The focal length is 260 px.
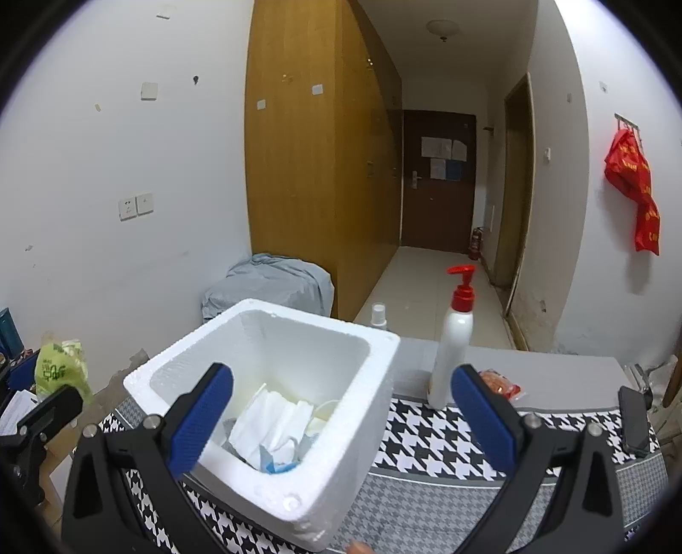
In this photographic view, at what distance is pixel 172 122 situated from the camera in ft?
2.718

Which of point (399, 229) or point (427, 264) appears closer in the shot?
point (427, 264)

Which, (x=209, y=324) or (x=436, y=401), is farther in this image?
(x=436, y=401)

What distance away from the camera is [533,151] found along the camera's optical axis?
4.365 ft

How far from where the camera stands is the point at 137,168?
0.748 m

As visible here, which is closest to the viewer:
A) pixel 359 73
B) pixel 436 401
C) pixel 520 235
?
pixel 436 401

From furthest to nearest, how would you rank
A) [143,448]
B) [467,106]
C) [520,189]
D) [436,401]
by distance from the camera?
[467,106] → [520,189] → [436,401] → [143,448]

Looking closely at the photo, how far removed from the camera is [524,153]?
1.806 m

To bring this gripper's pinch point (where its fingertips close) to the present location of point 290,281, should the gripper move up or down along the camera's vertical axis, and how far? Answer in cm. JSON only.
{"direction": "up", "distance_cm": 7.8}

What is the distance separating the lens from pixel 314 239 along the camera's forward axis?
1.441m

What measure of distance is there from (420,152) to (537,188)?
2208 millimetres

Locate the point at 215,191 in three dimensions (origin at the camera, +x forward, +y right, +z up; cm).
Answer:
(122.0, -67.6, 52.8)

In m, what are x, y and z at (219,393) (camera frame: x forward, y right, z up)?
(0.094, -0.050, -0.043)

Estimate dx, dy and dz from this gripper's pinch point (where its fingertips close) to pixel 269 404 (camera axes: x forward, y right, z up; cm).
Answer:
(11.1, -7.5, -8.0)

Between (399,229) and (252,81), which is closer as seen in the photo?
(252,81)

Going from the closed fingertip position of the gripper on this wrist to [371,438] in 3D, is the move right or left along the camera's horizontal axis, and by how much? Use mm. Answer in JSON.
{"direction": "right", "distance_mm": 24}

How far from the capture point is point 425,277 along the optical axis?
2.728 meters

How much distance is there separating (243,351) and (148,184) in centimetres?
104.7

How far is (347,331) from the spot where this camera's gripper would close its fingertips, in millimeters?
100

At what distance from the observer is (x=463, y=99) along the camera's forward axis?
2.604 meters

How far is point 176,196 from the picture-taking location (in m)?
0.987

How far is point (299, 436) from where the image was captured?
0.222 m

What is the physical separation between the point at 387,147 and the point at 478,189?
1640mm

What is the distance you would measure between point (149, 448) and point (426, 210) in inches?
151.84

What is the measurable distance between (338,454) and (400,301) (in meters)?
2.192

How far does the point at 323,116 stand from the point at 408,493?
1.453 metres

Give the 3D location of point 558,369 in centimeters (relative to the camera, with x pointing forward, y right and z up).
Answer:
(34.9, 40.9, -15.0)
